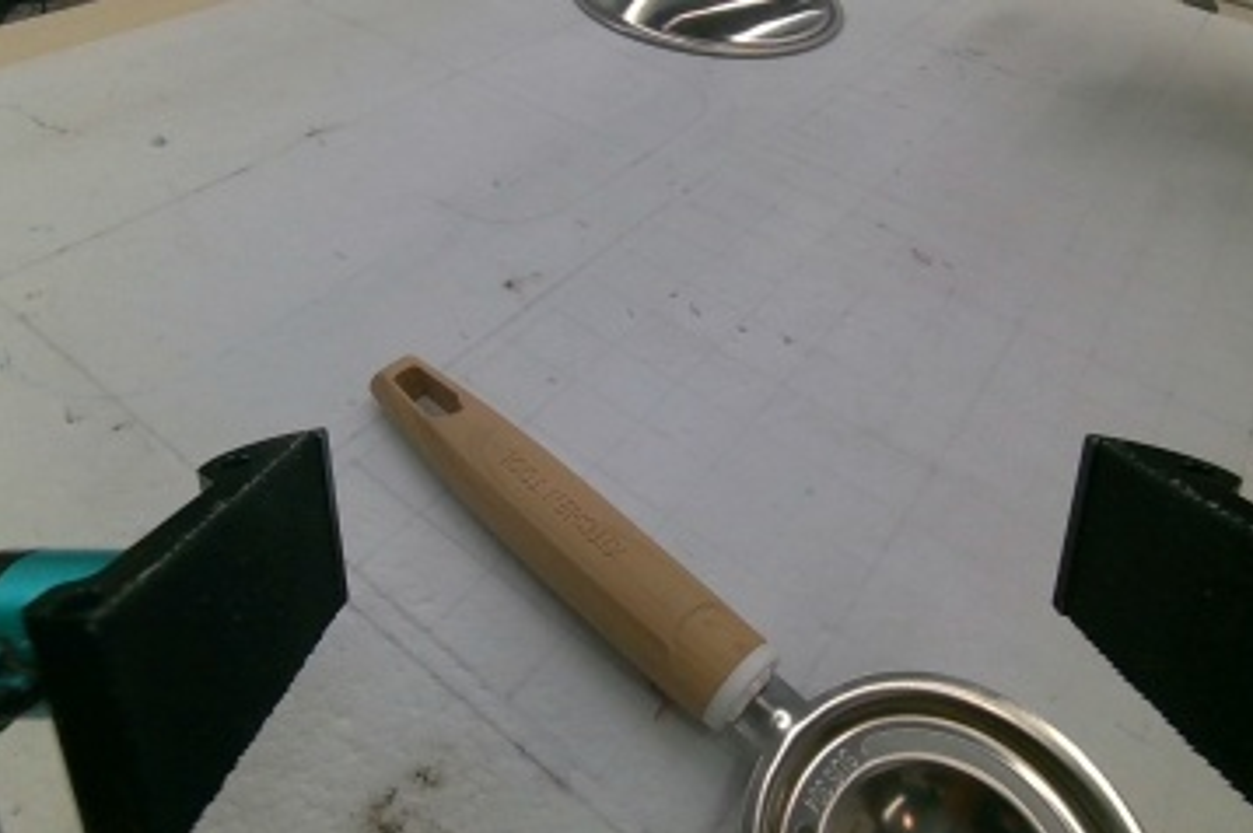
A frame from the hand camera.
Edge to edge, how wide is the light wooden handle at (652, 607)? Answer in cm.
2.2 centimeters.

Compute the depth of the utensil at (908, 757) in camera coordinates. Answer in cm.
14.6 centimeters.

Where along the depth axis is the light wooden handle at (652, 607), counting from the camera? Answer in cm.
15.3 centimeters.

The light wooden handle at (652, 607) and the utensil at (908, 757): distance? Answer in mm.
57 millimeters.

